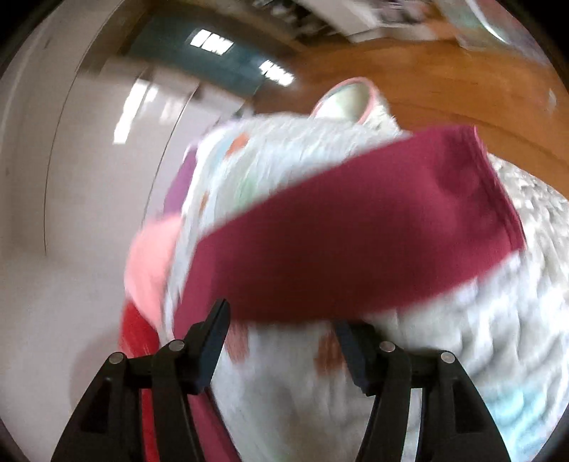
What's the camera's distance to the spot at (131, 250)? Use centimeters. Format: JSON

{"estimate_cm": 73.1}

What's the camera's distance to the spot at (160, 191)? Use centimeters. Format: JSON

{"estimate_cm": 192.7}

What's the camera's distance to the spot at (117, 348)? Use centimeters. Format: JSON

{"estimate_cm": 143.9}

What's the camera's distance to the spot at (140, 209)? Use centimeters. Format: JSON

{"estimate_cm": 191.5}

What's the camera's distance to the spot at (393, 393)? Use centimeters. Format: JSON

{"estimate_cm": 5.1}

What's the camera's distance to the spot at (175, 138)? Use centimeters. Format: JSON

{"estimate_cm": 174.9}

